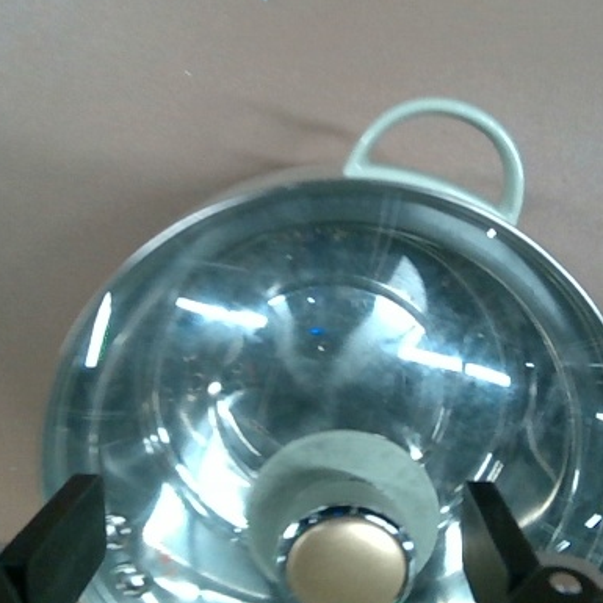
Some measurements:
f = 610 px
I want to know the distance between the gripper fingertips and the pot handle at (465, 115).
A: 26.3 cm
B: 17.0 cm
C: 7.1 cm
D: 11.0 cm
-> A
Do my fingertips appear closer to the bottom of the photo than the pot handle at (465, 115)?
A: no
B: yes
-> B
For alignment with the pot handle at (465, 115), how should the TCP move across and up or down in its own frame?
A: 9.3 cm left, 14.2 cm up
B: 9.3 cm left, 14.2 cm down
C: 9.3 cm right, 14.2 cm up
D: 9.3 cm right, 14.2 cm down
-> C
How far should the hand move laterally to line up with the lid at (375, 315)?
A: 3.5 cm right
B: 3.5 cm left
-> A
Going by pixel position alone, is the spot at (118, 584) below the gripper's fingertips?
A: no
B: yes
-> B
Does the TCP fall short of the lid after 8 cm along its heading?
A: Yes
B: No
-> A
